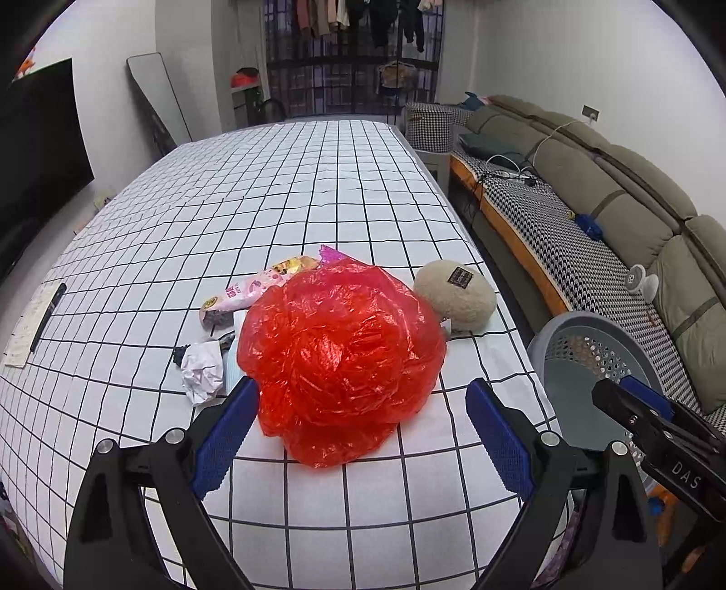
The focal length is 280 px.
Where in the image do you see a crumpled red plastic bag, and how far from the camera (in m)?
(340,358), 0.130 m

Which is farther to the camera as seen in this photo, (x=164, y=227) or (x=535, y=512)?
(x=164, y=227)

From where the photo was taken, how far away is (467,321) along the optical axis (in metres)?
0.217

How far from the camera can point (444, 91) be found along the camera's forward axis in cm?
271.3

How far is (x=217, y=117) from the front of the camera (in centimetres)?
162.7

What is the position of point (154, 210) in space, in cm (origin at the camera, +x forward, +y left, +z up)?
(40.3, 40.2, 18.0)

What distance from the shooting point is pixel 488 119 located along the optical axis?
195.3 centimetres

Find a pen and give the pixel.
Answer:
(46, 316)

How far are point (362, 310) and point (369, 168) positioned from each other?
0.427m

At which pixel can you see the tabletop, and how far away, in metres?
[318, 181], 0.437 metres

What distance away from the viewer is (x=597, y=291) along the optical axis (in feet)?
2.264

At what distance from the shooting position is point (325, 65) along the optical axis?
2.572 m

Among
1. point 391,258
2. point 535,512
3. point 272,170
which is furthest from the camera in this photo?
point 272,170

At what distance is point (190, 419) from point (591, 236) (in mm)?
1489

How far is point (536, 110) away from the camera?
4.897 ft

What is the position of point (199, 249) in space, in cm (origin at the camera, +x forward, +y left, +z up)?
(31.2, 21.4, 7.1)

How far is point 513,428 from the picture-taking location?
0.243 feet

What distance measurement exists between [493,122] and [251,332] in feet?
8.704

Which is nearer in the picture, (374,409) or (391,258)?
(374,409)

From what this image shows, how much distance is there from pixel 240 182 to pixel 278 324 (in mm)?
430

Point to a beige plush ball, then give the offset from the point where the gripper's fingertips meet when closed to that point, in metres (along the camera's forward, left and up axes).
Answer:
(456, 295), offset (0.081, -0.074, 0.042)

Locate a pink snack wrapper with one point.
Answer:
(254, 290)
